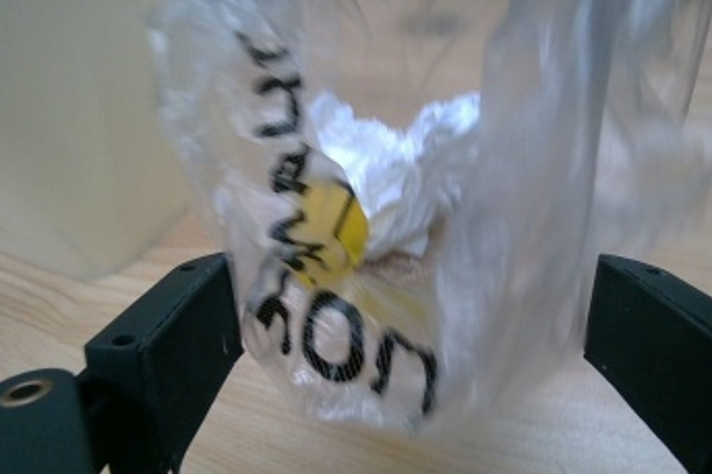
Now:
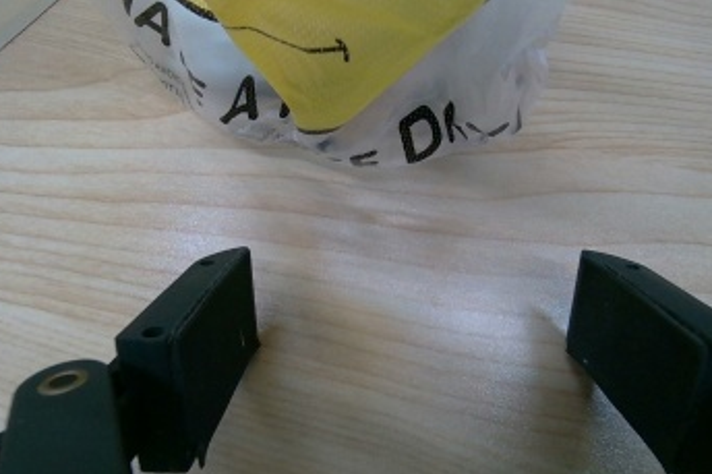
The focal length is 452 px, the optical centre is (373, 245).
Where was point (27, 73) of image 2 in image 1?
[197, 233]
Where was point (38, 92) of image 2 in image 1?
[203, 247]
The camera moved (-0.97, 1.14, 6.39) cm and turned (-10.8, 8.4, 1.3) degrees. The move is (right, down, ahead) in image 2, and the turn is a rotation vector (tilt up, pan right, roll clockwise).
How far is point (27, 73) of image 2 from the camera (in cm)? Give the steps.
Same point in image 1: (197, 233)
Lens distortion: small
With the camera's turn undone = (197, 233) rotated by (10.8, -8.4, -1.3) degrees = (109, 147)
Shift in x = 109 − 27 = 82 px
Pixels from centre = 109 − 373 = -264 px
Depth = (focal length × move right − pixels from centre × move ahead) ÷ shift = (452 × (-0.97) − (-264) × 6.39) ÷ 82 = (-438.44 − (-1686.96)) ÷ 82 = 1248.52 ÷ 82 = 15.2 cm
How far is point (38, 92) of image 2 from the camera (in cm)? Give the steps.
Same point in image 1: (203, 247)
Lens distortion: small
With the camera's turn undone = (203, 247) rotated by (10.8, -8.4, -1.3) degrees = (117, 163)
Shift in x = 117 − 38 = 79 px
Pixels from centre = 117 − 373 = -256 px
Depth = (focal length × move right − pixels from centre × move ahead) ÷ shift = (452 × (-0.97) − (-256) × 6.39) ÷ 79 = (-438.44 − (-1635.84)) ÷ 79 = 1197.4 ÷ 79 = 15.2 cm
